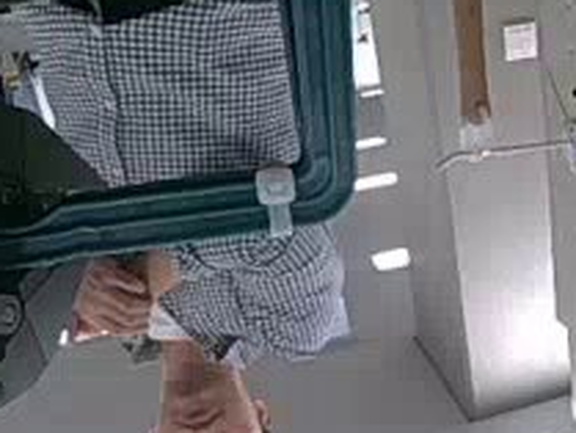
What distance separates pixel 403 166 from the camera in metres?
2.79

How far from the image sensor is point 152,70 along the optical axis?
0.72 metres

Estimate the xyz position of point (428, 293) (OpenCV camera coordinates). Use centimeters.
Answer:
(67.7, 37.1, 280.6)

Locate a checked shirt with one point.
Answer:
(205,89)

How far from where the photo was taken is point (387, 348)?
320.6 cm

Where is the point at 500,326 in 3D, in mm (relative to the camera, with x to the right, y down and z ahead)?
(873, 454, 2368)

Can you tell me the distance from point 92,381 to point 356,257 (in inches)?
64.14

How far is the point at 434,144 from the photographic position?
7.596ft

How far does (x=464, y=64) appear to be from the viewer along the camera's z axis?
37.5 cm

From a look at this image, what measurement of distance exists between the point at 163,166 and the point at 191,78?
114 millimetres

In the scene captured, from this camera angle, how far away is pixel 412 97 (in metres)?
2.48

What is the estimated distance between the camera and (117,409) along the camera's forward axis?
3.03m

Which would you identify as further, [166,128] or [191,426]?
[191,426]

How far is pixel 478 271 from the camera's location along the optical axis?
2.29 metres

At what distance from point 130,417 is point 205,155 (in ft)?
8.28

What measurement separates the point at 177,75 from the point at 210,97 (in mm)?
45
